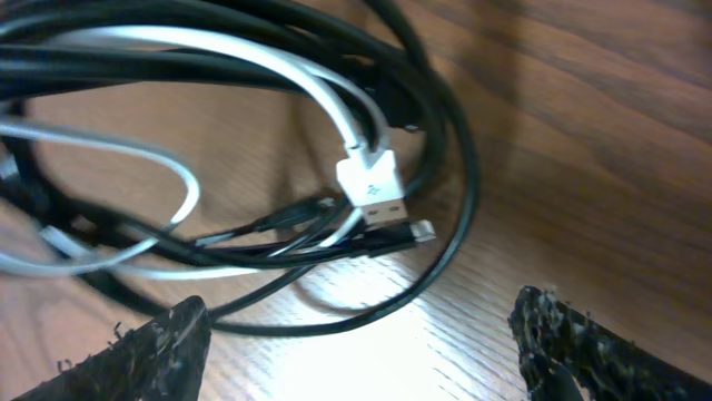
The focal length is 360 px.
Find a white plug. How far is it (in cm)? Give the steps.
Location: (372, 185)
Endpoints: (347, 194), (401, 183)
Span in the image = √((401 − 347)² + (194 − 183)²) = 55 px
True span ≈ 1.6 cm
Distance from the camera = focal length × true span / span in the image = 360 × 1.6 / 55 = 10.5 cm
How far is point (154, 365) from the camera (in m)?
0.072
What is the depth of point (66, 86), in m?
0.076
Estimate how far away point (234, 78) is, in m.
0.087
